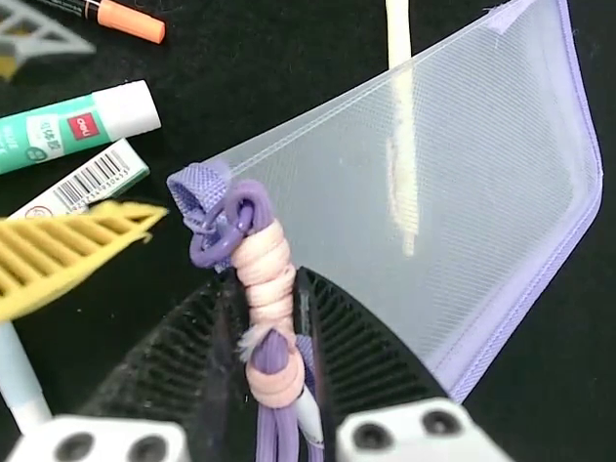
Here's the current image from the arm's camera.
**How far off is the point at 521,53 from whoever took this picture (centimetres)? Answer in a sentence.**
From the lens, the point at 521,53 is about 24.7 cm away.

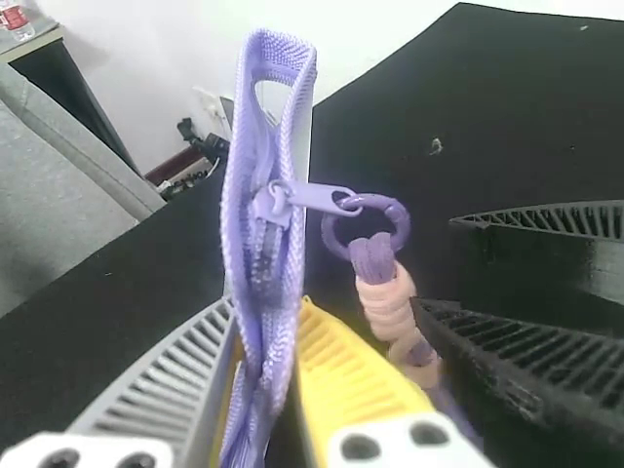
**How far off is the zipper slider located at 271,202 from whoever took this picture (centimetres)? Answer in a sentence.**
From the lens, the zipper slider located at 271,202 is about 11.2 cm away.

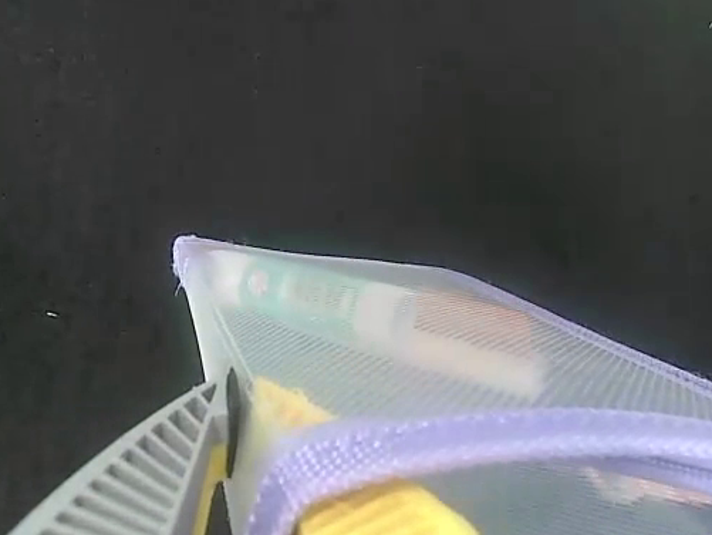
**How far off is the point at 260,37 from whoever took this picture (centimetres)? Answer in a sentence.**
From the lens, the point at 260,37 is about 30.1 cm away.

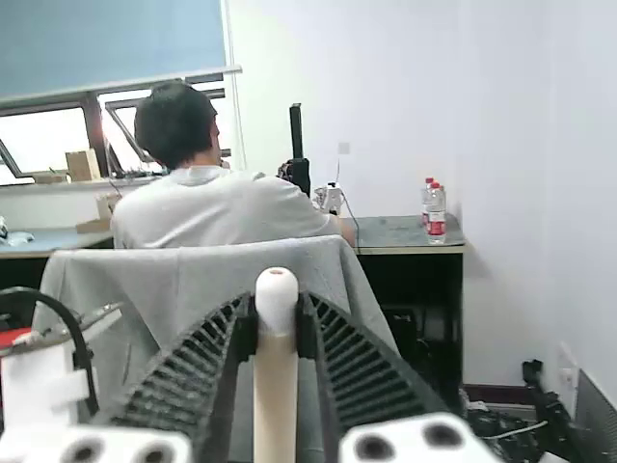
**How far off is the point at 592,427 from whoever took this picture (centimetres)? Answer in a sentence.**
From the lens, the point at 592,427 is about 127.8 cm away.

